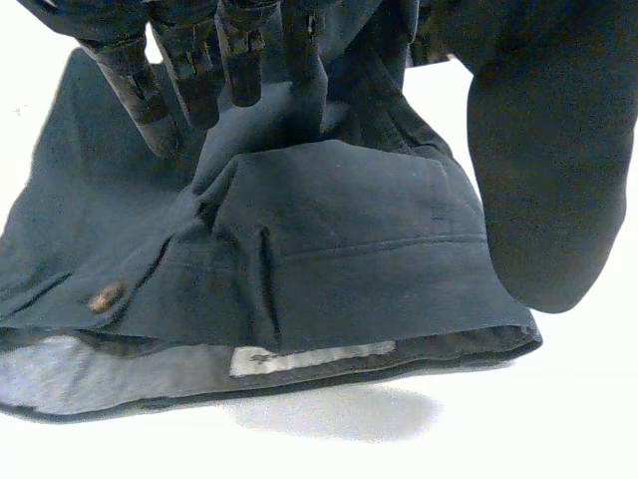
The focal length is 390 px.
From where the picture was taken, point column 17, row 51 is about 66 cm away.
